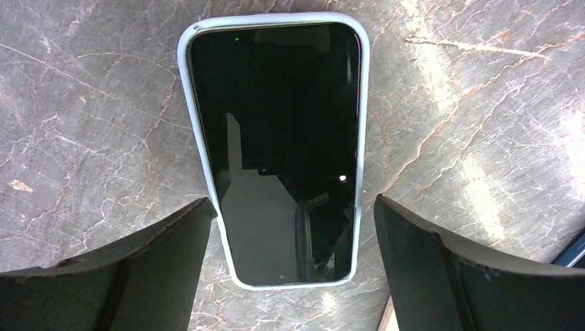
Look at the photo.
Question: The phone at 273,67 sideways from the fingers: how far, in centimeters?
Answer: Left 0.8 centimetres

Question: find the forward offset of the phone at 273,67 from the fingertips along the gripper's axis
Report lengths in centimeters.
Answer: 2.8 centimetres

